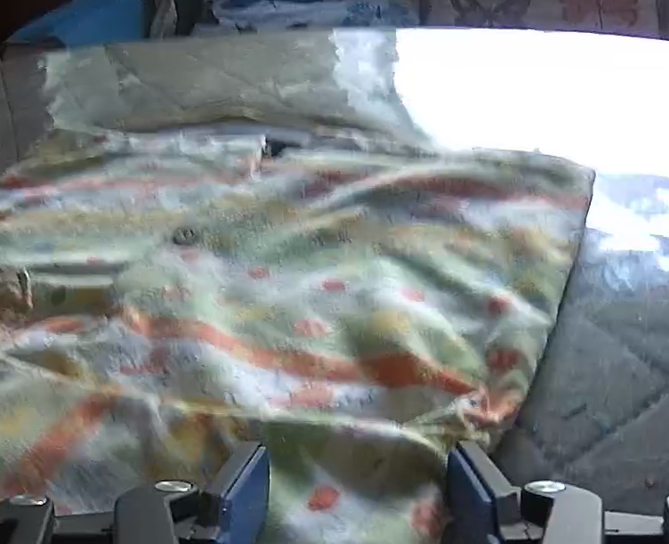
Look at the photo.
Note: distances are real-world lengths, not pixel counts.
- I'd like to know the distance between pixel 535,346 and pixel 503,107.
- Approximately 22.5 cm
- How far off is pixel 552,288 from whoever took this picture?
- Approximately 22.6 cm
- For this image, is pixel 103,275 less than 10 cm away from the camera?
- Nope
